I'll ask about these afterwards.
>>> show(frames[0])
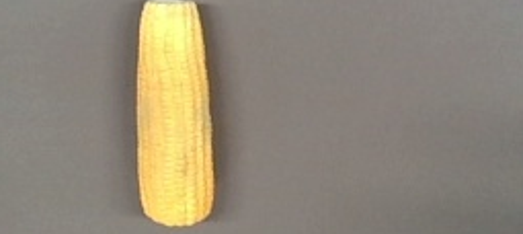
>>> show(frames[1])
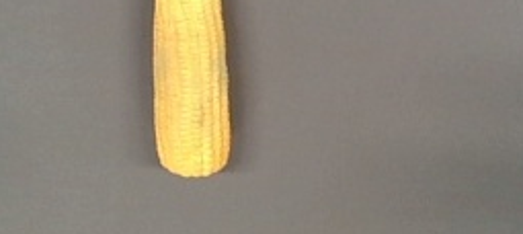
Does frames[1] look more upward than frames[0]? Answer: no
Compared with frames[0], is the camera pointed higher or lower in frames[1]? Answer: lower
